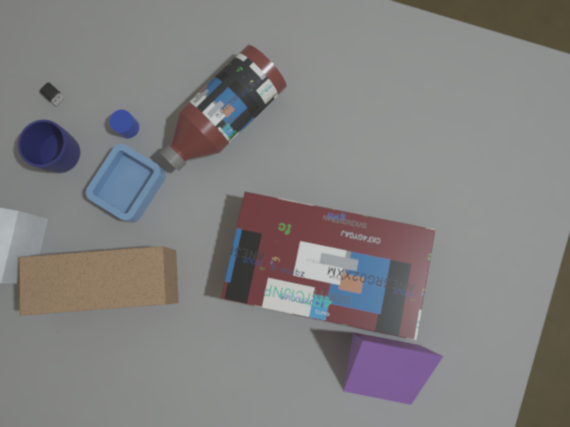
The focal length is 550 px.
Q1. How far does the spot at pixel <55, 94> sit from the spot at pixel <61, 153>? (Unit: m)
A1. 0.098 m

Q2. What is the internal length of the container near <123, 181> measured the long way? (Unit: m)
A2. 0.061 m

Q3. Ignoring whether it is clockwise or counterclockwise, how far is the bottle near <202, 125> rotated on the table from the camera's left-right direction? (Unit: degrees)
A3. 45°

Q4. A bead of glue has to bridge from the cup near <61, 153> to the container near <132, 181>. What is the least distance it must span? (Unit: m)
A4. 0.037 m

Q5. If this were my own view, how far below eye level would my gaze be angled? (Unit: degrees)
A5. 82°

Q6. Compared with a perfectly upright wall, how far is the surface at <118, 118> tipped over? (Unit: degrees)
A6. 90°

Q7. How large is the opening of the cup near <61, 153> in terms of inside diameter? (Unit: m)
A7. 0.050 m

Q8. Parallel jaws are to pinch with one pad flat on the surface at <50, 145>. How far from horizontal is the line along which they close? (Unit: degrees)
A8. 90°

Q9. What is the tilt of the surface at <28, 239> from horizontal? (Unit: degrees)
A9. 90°

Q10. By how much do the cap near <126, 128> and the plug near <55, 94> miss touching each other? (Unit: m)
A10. 0.074 m

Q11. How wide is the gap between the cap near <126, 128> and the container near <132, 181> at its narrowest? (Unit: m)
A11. 0.014 m

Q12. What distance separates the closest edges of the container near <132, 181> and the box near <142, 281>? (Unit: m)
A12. 0.037 m

